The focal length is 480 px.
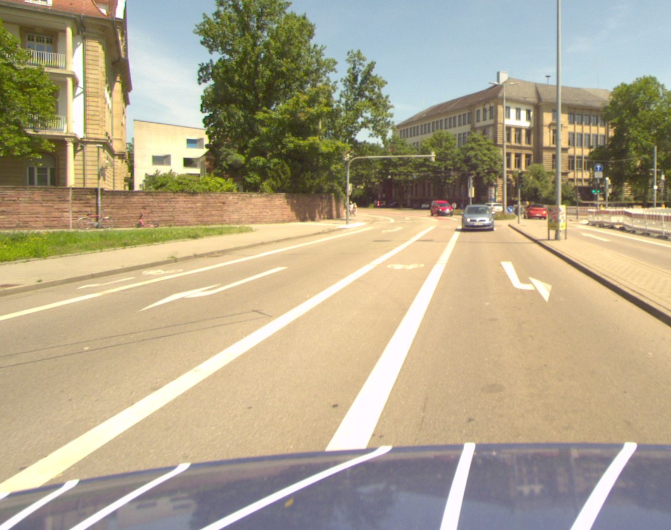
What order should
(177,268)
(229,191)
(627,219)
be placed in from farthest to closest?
1. (229,191)
2. (627,219)
3. (177,268)

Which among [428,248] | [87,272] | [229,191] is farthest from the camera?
[229,191]

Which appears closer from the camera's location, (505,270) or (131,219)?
(505,270)

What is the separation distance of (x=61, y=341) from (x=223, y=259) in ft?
31.2

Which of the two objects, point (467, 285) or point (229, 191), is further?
point (229, 191)

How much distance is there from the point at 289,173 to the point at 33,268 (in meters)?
25.2

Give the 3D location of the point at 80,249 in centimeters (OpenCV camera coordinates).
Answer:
(-752, -64, 1785)

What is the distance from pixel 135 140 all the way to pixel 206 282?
86.4 meters

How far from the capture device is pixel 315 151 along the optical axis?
38735mm

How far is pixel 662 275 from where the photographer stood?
810 cm

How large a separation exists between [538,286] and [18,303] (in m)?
9.69

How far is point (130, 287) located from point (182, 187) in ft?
75.4

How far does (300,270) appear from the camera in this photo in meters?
13.2

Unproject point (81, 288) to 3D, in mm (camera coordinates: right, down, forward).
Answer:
(-5132, 397, 12333)

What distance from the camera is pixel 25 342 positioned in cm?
773

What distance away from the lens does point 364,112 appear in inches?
1725

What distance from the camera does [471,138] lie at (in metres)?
71.2

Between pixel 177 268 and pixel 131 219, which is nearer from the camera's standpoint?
pixel 177 268

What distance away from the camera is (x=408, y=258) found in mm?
14729

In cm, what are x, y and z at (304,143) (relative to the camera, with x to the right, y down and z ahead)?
(-202, -927, 3744)

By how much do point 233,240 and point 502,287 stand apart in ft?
51.6

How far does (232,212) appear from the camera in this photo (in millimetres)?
35458

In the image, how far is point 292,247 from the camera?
20.6 m
